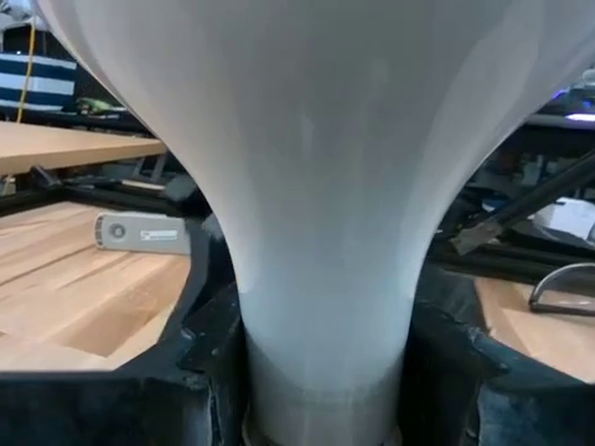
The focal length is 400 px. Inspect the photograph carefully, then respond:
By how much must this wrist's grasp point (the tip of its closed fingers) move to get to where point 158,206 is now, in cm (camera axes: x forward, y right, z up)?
(34.0, -16.2, 3.9)

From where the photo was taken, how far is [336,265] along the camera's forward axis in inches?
2.49

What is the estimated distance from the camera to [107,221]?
1.131 ft

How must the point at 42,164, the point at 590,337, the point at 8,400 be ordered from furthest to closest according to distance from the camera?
the point at 42,164, the point at 590,337, the point at 8,400

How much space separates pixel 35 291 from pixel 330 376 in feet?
0.890

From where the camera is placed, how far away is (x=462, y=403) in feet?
0.202

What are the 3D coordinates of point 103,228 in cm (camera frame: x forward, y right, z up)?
(34.5, -17.3, -0.5)

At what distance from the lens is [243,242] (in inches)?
2.62

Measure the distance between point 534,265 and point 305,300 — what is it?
0.397m

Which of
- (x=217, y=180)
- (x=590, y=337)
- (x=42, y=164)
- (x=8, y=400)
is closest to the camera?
(x=8, y=400)

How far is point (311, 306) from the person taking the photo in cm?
6.6

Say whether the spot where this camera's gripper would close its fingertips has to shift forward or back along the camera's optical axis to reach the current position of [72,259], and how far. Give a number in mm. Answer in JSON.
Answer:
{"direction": "forward", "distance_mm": 213}

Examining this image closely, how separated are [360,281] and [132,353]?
7.65 inches

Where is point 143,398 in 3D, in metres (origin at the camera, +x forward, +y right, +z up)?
(0.037, -0.015, -0.017)

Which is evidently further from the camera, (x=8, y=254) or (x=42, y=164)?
(x=42, y=164)

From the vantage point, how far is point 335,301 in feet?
0.217

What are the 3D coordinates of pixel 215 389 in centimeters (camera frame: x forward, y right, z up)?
(6.1, -1.3, -2.6)

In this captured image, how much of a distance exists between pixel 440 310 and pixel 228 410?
0.047 m

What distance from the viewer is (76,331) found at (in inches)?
8.99

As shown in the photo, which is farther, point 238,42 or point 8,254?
point 8,254

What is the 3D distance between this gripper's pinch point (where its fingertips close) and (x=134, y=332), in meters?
0.169

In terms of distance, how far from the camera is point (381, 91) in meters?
0.048

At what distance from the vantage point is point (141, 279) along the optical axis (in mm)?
304

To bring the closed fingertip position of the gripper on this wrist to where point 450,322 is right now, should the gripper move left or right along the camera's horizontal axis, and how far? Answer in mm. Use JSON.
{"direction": "right", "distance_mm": 27}

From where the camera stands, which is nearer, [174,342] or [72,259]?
[174,342]

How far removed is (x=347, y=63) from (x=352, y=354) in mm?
48

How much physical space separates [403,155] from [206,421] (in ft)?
0.155
